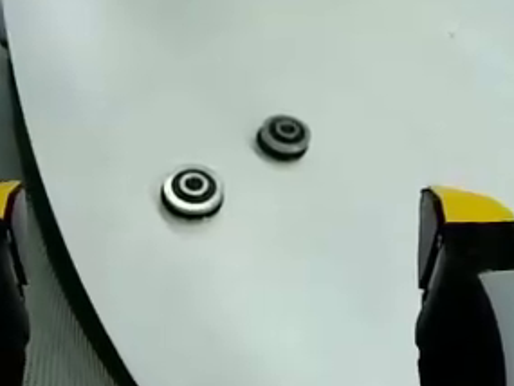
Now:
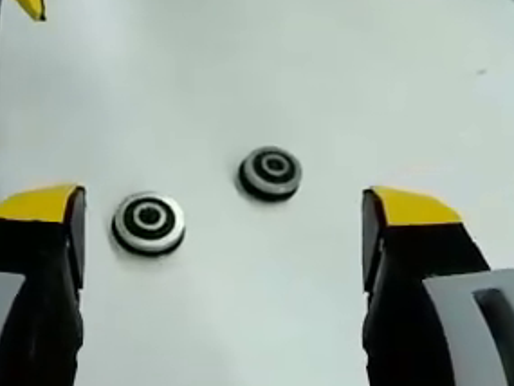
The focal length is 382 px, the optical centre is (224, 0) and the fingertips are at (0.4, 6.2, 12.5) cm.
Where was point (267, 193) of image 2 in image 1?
[283, 154]
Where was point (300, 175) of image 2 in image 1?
[309, 136]
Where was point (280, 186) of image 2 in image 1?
[293, 146]
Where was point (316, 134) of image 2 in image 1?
[316, 97]
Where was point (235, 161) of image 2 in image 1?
[252, 129]
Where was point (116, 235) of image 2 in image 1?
[165, 202]
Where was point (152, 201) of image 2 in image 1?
[194, 171]
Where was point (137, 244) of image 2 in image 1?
[185, 209]
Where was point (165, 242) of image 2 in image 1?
[209, 205]
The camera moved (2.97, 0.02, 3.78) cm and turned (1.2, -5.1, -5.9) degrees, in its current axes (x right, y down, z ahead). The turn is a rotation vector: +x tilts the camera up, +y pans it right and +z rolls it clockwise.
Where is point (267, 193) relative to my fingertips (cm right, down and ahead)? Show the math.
Match in image 1: (283, 154)
Lens distortion: noticeable, but triangulation still works here
Without the rotation = (283, 154) rotated by (-1.2, 5.1, 5.9) degrees = (302, 173)
Shift in x = 302 − 267 = 35 px
Pixels from centre = 302 − 224 = 78 px
Depth = (focal length × move right − pixels from centre × move ahead) / shift = (382 × 2.97 − 78 × 3.78) / 35 = (1134.54 − 294.84) / 35 = 839.7 / 35 = 24.0 cm
Right of the camera ≈ 3.0 cm
Down from the camera ≈ 13.5 cm
Offset = (right, down, depth) − fingertips = (3.0, 13.5, 24.0) − (0.4, 6.2, 12.5) = (2.6, 7.3, 11.5) cm
Would closing now pinch that exact spot? no
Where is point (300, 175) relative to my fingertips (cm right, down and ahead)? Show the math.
Match in image 1: (309, 136)
Lens distortion: noticeable, but triangulation still works here
Without the rotation = (309, 136) rotated by (-1.2, 5.1, 5.9) degrees = (331, 158)
Shift in x = 331 − 300 = 31 px
Pixels from centre = 331 − 224 = 107 px
Depth = (focal length × move right − pixels from centre × move ahead) / shift = (382 × 2.97 − 107 × 3.78) / 31 = (1134.54 − 404.46) / 31 = 730.08 / 31 = 23.6 cm
Right of the camera ≈ 5.1 cm
Down from the camera ≈ 11.9 cm
Offset = (right, down, depth) − fingertips = (5.1, 11.9, 23.6) − (0.4, 6.2, 12.5) = (4.7, 5.7, 11.1) cm
Would closing now pinch that exact spot? no
